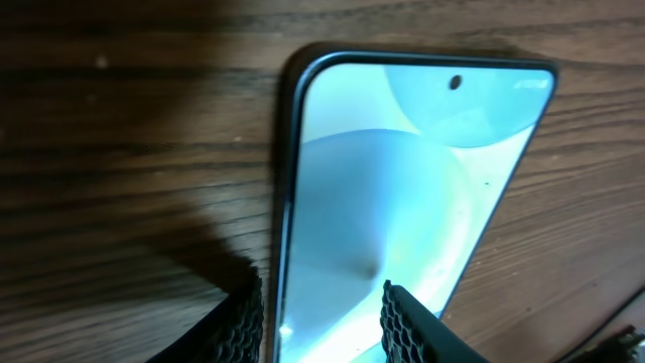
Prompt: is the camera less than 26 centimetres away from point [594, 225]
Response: Yes.

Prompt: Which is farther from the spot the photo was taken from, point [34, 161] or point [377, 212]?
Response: Point [377, 212].

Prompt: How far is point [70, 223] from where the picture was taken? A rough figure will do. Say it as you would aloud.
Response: Seven centimetres.

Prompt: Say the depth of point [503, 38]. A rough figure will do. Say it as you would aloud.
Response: Eight centimetres.

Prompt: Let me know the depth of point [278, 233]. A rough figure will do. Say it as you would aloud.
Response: Nine centimetres.

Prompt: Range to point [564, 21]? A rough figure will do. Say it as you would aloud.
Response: Nine centimetres.

